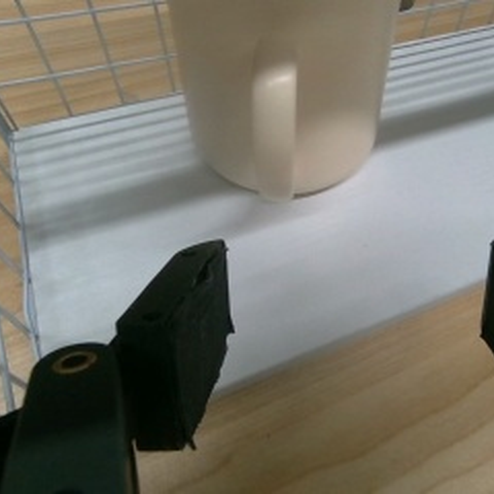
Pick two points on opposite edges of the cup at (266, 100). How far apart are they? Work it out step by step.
Actual span ≈ 7.5 cm
Edge pixels: (186, 100), (381, 100)
Span in the image = 381 - 186 = 195 px
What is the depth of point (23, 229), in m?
0.180
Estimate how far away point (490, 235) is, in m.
0.191
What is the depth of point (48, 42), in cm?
26.9
